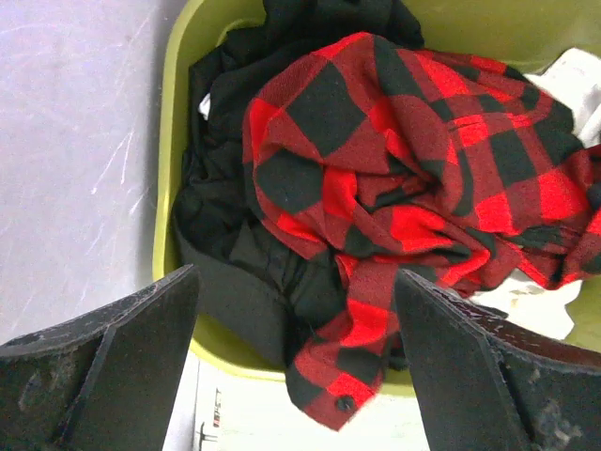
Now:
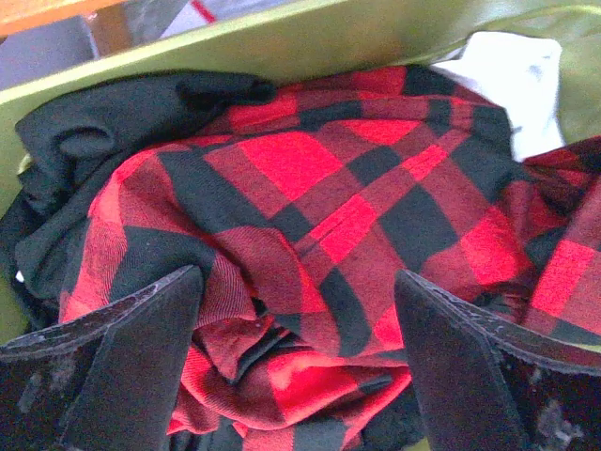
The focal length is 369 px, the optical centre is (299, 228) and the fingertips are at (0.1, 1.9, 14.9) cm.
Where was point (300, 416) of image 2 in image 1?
[407, 251]
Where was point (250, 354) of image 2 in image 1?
[385, 193]
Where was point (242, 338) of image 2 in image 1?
[383, 182]
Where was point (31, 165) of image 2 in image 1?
[240, 27]
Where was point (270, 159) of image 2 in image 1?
[433, 70]
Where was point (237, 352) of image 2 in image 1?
[377, 190]
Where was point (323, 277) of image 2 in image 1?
[457, 151]
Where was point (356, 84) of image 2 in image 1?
[473, 61]
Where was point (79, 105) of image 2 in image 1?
out of view
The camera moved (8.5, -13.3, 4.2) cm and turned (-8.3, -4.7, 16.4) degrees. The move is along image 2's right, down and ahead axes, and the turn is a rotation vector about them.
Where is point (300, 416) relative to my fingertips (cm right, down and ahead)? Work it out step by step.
Same point in image 1: (407, 251)
Lens distortion: small
Corrected for the turn = (407, 251) rotated by (8.3, 4.7, -16.4) degrees = (436, 161)
Shift in y = 161 - 416 = -255 px
Pixels from centre = 161 - 228 = -67 px
Depth = (focal length * move down - pixels from centre * move ahead) / shift = (369 * (-13.3) - (-67) * 4.2) / (-255) = (-4907.7 - (-281.4)) / (-255) = -4626.3 / (-255) = 18.1 cm
Right of the camera = (x - centre x) * depth / focal length = (300 - 299) * 18.1 / 369 = 0.0 cm
Down from the camera = (y - centre y) * depth / focal length = (416 - 228) * 18.1 / 369 = 9.2 cm
From the fingertips = (right, down, depth) - fingertips = (0.0, 9.2, 18.1) - (0.1, 1.9, 14.9) = (-0.1, 7.3, 3.2) cm
If I closed now, would that point be between the fingertips? no
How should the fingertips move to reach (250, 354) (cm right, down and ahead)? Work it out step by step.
Same point in image 1: (385, 193)
Lens distortion: small
Corrected for the turn = (385, 193) rotated by (8.3, 4.7, -16.4) degrees = (398, 108)
Shift in y = 108 - 354 = -246 px
Pixels from centre = 108 - 228 = -120 px
Depth = (focal length * move down - pixels from centre * move ahead) / shift = (369 * (-13.3) - (-120) * 4.2) / (-246) = (-4907.7 - (-504)) / (-246) = -4403.7 / (-246) = 17.9 cm
Right of the camera = (x - centre x) * depth / focal length = (250 - 299) * 17.9 / 369 = -2.4 cm
Down from the camera = (y - centre y) * depth / focal length = (354 - 228) * 17.9 / 369 = 6.1 cm
From the fingertips = (right, down, depth) - fingertips = (-2.4, 6.1, 17.9) - (0.1, 1.9, 14.9) = (-2.5, 4.2, 3.0) cm
If I closed now, would that point be between the fingertips? no
